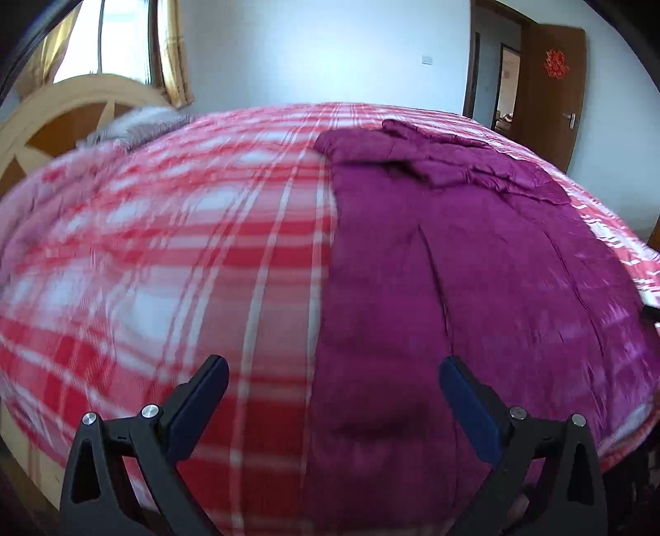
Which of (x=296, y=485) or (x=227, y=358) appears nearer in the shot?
(x=296, y=485)

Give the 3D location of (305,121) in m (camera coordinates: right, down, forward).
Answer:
(-0.073, -0.449, 0.601)

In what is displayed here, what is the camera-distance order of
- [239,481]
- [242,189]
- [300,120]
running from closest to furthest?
[239,481] < [242,189] < [300,120]

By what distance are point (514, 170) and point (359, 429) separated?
0.420m

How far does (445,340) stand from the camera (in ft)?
0.430

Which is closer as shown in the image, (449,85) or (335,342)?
(335,342)

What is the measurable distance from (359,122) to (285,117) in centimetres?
26.5

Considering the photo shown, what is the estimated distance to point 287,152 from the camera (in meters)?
0.382

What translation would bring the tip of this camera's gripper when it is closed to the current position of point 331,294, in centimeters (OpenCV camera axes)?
(0.0, -2.8, 2.6)

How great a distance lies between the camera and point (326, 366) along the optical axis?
127 millimetres

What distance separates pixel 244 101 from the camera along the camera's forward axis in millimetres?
1687

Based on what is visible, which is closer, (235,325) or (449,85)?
(235,325)

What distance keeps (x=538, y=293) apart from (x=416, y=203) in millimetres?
135

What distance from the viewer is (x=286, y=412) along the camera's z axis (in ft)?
0.365

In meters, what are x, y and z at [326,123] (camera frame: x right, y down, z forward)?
(-0.016, -0.432, 0.586)

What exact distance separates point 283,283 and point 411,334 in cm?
8.8

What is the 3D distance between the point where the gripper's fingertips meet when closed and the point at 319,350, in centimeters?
0.7

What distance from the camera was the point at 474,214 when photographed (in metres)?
0.210

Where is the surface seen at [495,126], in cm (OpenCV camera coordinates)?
(277.9, -268.6, 304.8)

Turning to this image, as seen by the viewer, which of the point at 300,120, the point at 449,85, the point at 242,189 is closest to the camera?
the point at 242,189

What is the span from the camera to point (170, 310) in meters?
0.149

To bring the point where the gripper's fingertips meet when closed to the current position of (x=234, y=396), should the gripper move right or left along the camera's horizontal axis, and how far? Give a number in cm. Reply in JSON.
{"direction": "left", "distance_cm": 4.9}

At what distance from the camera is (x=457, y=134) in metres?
0.606

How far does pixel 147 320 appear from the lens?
0.466 ft

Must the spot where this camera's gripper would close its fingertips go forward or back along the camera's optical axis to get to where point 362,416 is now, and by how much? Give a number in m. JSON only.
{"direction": "back", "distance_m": 0.022}

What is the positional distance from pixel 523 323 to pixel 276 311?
6.40 inches

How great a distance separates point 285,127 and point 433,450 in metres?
0.679
